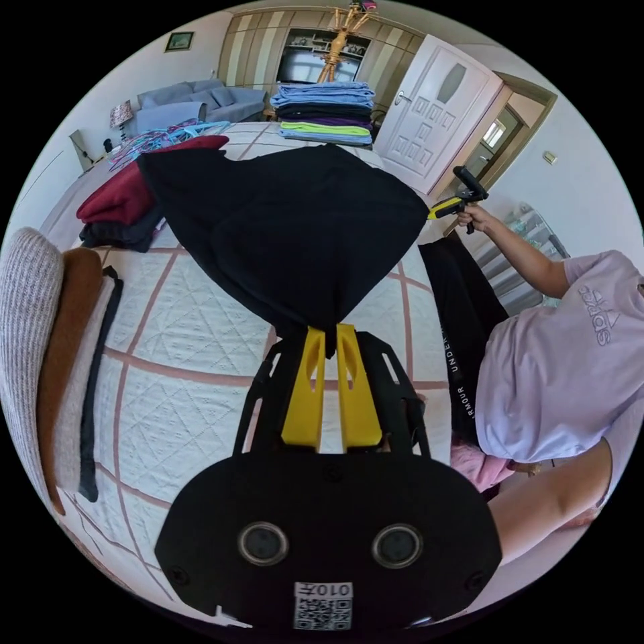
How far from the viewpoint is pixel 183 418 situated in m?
0.196

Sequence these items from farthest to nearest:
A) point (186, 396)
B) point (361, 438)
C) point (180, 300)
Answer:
point (180, 300) > point (186, 396) > point (361, 438)

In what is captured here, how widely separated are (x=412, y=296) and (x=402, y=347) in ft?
0.394

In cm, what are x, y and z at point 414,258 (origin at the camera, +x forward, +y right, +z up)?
(40.7, 21.9, 16.9)

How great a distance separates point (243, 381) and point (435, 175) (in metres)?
3.285

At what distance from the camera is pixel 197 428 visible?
0.197m

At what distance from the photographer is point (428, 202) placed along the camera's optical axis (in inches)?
84.93

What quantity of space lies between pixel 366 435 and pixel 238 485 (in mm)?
47

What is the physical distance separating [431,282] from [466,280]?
136 millimetres

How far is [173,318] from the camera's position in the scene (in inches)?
9.38

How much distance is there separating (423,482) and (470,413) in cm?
53.6

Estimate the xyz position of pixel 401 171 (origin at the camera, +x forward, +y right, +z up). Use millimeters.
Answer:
(1990, 1110, 2242)

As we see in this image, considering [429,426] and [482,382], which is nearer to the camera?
[429,426]

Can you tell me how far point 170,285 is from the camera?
0.254 m

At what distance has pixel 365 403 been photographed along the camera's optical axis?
0.073 metres

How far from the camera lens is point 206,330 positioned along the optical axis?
246 mm

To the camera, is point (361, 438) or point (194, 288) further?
point (194, 288)

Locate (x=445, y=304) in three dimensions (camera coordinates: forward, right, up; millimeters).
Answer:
(474, 349, 70)

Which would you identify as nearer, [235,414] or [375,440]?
[375,440]

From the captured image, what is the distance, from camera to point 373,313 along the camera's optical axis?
0.314 metres

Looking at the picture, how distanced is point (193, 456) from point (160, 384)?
11.1cm

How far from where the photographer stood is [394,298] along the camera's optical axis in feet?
1.115

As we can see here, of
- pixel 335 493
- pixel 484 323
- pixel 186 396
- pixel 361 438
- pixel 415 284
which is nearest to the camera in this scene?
pixel 335 493
